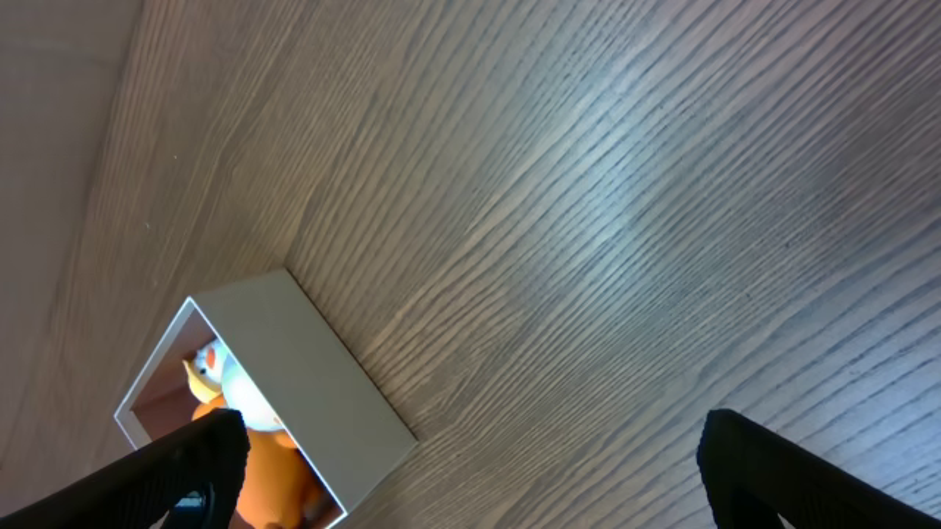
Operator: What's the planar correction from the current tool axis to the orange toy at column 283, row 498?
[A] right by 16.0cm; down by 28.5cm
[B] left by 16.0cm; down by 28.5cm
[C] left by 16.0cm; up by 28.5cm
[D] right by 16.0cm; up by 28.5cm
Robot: [B] left by 16.0cm; down by 28.5cm
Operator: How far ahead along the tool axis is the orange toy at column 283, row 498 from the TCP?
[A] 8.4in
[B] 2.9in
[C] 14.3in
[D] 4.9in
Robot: [A] 8.4in
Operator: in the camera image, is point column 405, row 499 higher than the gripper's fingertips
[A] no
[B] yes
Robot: [A] no
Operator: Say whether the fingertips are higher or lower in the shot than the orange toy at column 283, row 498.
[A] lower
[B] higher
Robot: [B] higher
